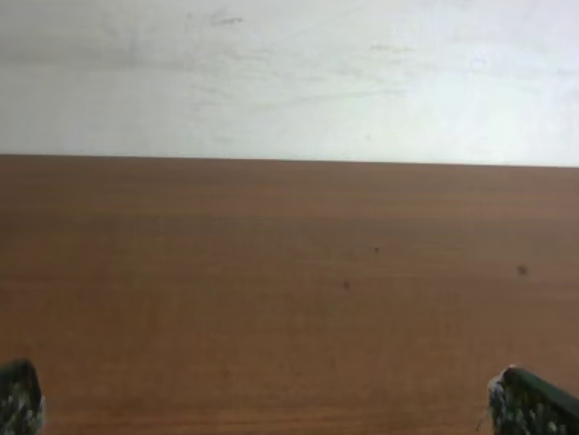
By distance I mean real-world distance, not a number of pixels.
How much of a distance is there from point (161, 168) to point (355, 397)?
15.44 inches

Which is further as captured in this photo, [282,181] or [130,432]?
[282,181]

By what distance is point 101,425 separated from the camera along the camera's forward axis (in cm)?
27.1

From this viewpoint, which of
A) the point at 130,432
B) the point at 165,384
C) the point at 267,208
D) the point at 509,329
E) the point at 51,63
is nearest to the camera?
the point at 130,432

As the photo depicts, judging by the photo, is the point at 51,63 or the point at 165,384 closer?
the point at 165,384

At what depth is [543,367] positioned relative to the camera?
0.330 metres

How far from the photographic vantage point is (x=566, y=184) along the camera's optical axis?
0.595 metres

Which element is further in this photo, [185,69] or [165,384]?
[185,69]

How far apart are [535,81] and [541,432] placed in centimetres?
60.7

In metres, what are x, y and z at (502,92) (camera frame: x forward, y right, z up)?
(0.596, 0.265, 0.156)

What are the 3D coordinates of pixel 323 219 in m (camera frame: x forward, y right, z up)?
(0.493, 0.034, -0.002)

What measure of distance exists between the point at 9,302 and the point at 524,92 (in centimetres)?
60.5

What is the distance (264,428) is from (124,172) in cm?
39.0

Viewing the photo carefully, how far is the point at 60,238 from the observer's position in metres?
0.438

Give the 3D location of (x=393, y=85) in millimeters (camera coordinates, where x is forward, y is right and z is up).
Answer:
(586, 127, 162)

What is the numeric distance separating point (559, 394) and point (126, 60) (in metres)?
0.578

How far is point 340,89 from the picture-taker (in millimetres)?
587

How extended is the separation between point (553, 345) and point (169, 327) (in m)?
0.281

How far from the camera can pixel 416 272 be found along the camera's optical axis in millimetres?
418

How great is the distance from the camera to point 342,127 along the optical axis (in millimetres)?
611

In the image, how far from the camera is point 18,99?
57.7 cm

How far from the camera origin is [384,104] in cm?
59.7

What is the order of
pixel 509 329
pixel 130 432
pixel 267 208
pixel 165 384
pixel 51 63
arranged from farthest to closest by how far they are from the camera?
pixel 51 63, pixel 267 208, pixel 509 329, pixel 165 384, pixel 130 432
